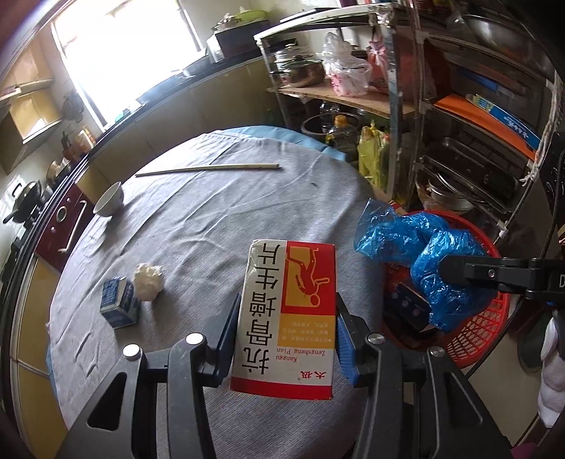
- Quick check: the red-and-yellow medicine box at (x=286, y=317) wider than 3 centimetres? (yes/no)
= yes
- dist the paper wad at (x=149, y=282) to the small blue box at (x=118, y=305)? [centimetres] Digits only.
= 6.0
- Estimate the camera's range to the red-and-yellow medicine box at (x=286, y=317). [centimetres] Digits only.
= 9.7
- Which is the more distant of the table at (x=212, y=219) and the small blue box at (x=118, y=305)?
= table
